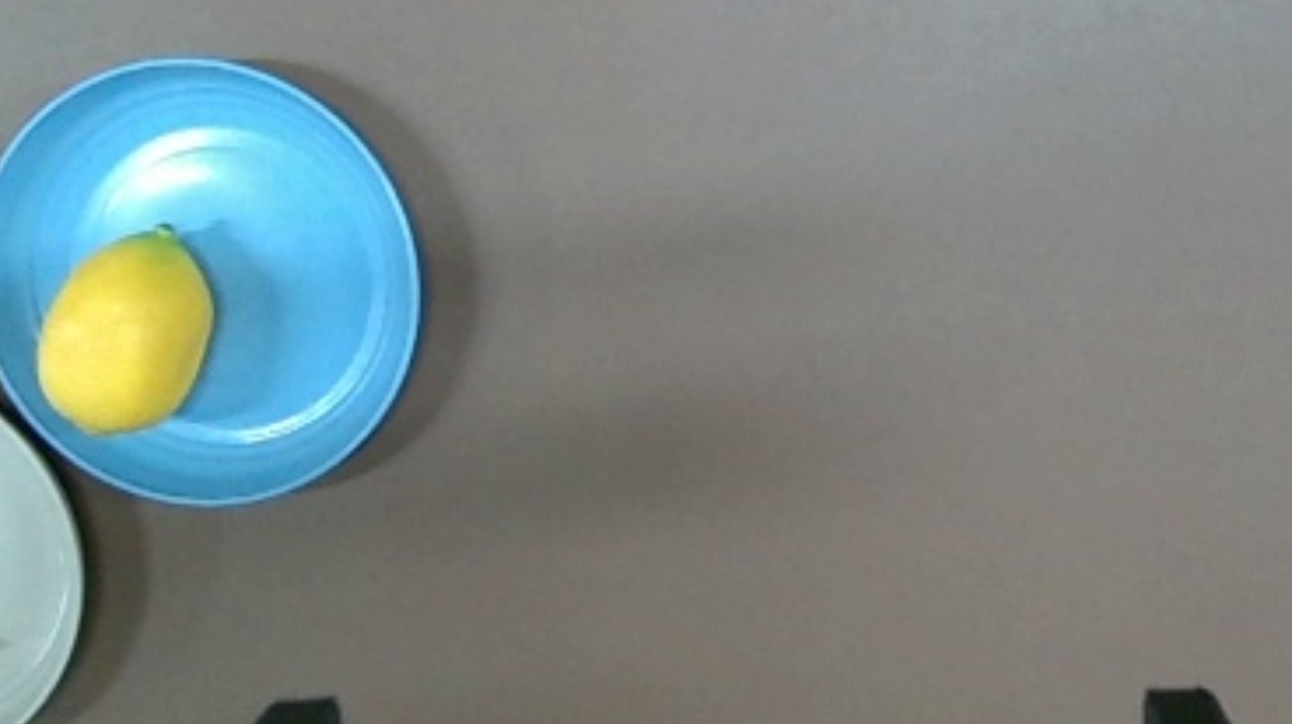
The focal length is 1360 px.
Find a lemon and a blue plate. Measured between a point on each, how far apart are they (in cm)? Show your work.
Lemon: at (134, 309), depth ~ 54.5 cm
Blue plate: at (218, 152), depth ~ 59.3 cm
Offset in the image plane ~ 6.7 cm
Depth offset = 59.3 - 54.5 = 4.8 cm
Straight-line distance = sqrt(offset in the image plane**2 + depth offset**2) = sqrt(6.7**2 + 4.8**2) = 8.2 cm
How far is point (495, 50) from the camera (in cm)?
59.6
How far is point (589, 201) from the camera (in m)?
0.602
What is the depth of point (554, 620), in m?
0.625
